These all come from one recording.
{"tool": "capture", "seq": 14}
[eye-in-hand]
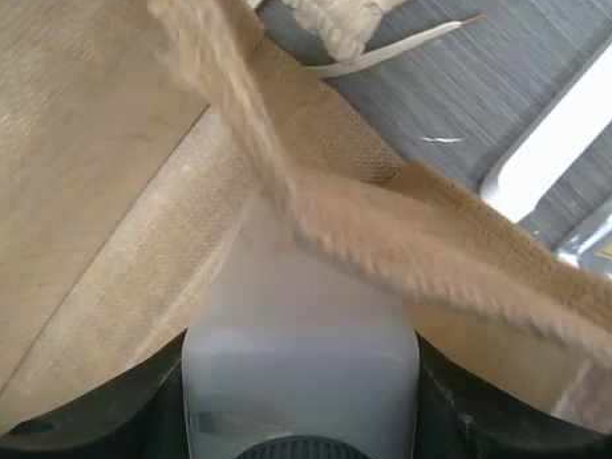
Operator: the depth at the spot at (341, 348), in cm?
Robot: 9.4 centimetres
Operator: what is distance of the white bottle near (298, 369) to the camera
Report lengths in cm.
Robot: 9.3 centimetres
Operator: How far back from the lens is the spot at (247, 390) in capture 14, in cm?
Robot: 9.3 centimetres
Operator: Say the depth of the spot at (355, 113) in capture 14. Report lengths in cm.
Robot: 31.1 centimetres
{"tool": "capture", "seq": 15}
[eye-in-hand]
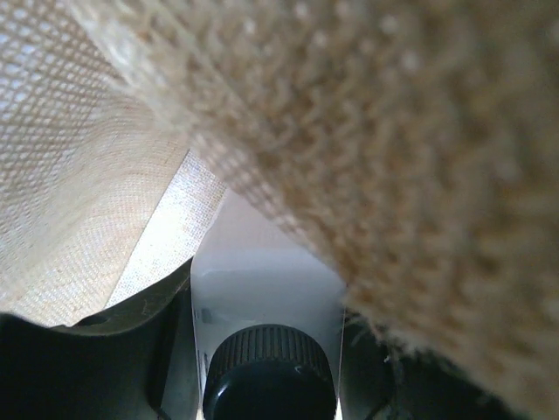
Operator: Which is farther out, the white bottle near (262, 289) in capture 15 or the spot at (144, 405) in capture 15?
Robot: the white bottle near (262, 289) in capture 15
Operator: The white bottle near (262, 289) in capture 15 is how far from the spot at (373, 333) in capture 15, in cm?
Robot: 3.4 centimetres
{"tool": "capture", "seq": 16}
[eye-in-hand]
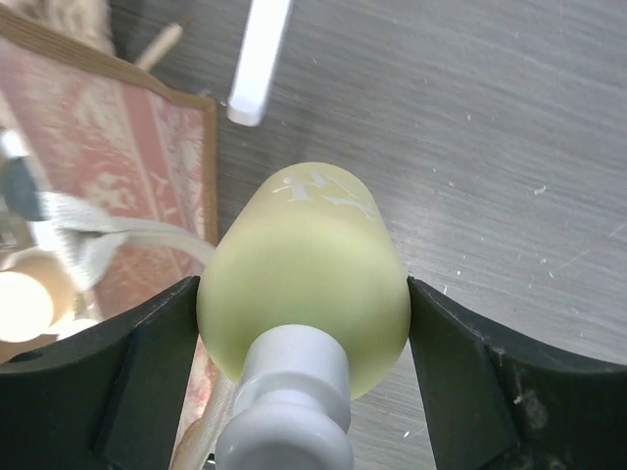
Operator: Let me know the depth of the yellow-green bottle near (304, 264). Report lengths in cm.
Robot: 11.5 centimetres
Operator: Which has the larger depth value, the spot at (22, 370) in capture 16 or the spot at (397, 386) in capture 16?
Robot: the spot at (397, 386) in capture 16
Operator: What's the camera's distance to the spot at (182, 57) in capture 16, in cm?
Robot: 35.6 centimetres
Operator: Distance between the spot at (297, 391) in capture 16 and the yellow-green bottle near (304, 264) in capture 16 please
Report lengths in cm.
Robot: 3.9 centimetres
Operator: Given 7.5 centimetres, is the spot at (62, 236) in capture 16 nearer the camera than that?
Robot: no
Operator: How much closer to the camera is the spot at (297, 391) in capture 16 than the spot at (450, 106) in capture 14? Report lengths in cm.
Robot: 23.0 centimetres
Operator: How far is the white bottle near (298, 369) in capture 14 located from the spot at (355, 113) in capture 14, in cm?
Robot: 23.8 centimetres
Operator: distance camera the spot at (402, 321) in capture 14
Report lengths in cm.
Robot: 10.2 centimetres
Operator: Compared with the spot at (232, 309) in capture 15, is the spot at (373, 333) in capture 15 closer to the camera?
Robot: yes
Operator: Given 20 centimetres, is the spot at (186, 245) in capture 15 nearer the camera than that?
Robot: no
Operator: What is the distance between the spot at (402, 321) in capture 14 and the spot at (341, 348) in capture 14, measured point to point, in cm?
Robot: 1.5 centimetres
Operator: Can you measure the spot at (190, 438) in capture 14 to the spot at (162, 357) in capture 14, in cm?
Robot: 1.9 centimetres
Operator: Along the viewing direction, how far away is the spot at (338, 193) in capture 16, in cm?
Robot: 15.3 centimetres
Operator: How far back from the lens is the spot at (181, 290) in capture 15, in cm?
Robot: 9.7 centimetres
